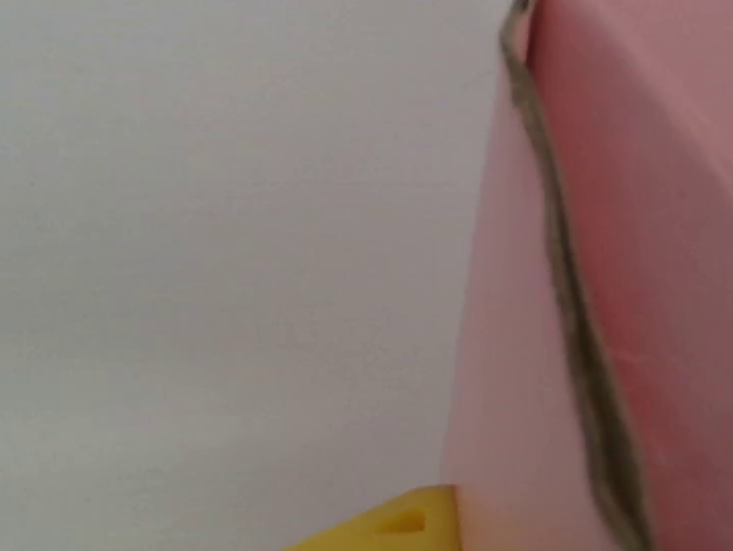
Question: Which of these two is further from the camera: the surface at x=33, y=152, the surface at x=462, y=150? Reply in plain English.
Answer: The surface at x=462, y=150 is more distant.

Question: Compute the depth of the surface at x=314, y=381 in camera coordinates. Reply in plain English.
Answer: The surface at x=314, y=381 sits about 22.9 centimetres away.

Question: i need the depth for the surface at x=250, y=308
Reply in plain English.
Answer: 23.1 centimetres or so.

Question: So how far is the surface at x=270, y=282 from the surface at x=306, y=152? Reply in plain English.
Answer: My estimate is 4.4 centimetres.

Question: The surface at x=306, y=152 is how far from the camera? Reply in plain English.
Answer: Roughly 24.9 centimetres.

